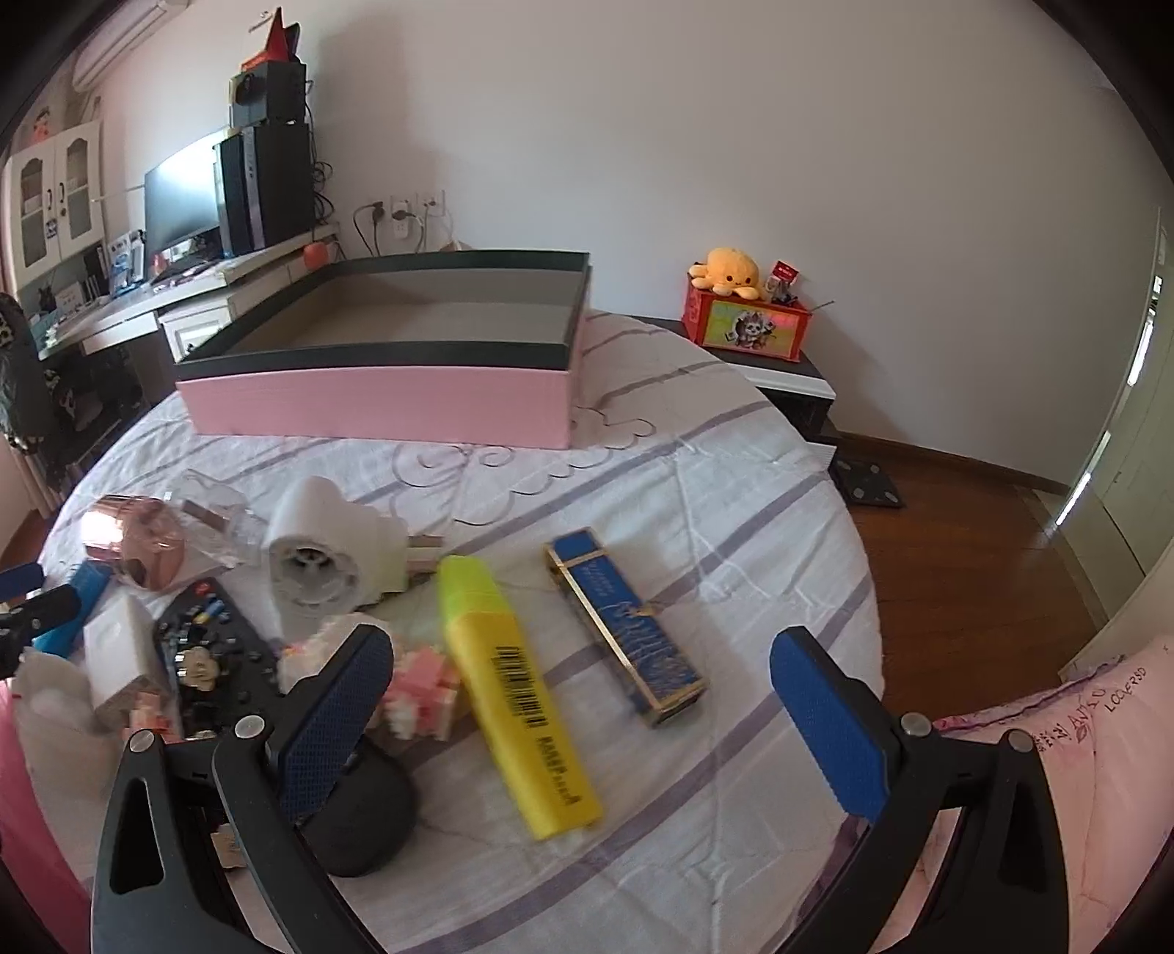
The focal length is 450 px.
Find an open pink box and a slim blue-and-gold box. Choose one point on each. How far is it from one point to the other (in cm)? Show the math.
Open pink box: pixel (381, 396), depth ≈ 22.6 cm
Slim blue-and-gold box: pixel (630, 630), depth ≈ 14.6 cm
Difference across the image ≈ 16.0 cm
Depth difference = 22.6 − 14.6 = 8.0 cm
Distance = √(difference across the image² + depth difference²) = √(16.0² + 8.0²) = 17.9 cm
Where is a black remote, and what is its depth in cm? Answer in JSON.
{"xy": [213, 645], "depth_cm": 12.7}
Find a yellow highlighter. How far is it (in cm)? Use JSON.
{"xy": [514, 682], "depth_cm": 12.8}
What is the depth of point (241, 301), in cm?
78.2
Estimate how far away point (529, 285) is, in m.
0.398
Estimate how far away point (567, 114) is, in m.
0.899
